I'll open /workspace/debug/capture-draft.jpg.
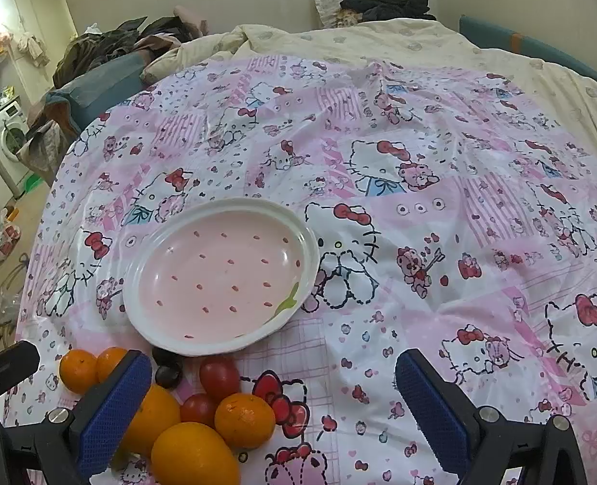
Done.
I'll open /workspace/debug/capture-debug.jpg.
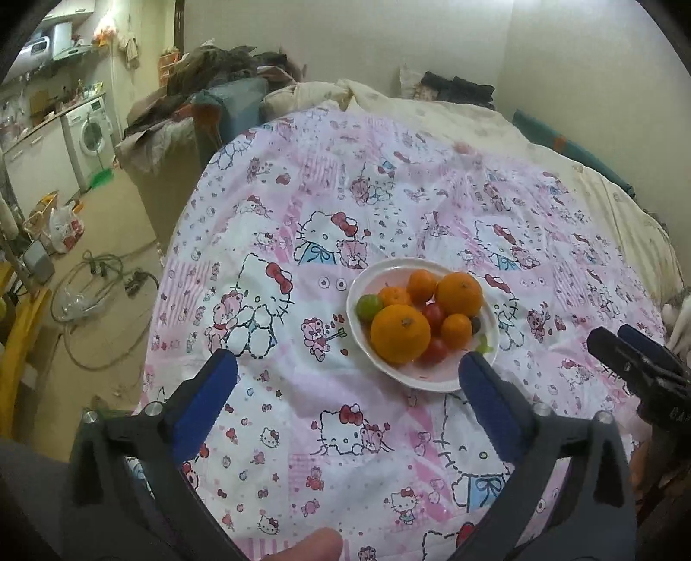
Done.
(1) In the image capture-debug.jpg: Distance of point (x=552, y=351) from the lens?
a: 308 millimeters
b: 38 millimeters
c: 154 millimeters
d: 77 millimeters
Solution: a: 308 millimeters
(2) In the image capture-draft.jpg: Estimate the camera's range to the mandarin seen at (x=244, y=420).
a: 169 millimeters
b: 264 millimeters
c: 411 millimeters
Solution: a: 169 millimeters
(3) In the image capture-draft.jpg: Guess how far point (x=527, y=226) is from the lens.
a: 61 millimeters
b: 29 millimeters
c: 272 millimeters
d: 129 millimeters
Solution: c: 272 millimeters
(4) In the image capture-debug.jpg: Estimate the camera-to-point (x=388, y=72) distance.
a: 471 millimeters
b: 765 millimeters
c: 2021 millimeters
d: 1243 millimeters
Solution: d: 1243 millimeters
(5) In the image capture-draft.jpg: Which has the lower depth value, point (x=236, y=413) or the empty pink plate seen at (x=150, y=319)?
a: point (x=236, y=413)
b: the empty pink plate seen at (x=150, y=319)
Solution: a: point (x=236, y=413)
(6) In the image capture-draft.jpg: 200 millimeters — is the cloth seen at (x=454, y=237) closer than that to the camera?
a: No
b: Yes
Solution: a: No
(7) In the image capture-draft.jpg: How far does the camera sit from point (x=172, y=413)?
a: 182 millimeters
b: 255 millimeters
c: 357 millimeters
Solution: a: 182 millimeters
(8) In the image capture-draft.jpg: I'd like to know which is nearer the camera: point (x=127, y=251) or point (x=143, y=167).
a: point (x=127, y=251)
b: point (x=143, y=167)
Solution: a: point (x=127, y=251)
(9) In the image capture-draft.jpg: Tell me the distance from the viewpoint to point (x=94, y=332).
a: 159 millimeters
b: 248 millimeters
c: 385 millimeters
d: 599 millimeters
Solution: b: 248 millimeters
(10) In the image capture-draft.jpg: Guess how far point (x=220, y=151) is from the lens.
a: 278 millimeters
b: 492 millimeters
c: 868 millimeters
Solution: b: 492 millimeters
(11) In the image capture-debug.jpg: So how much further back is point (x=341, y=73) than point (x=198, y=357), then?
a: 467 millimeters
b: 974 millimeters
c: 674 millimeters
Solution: b: 974 millimeters
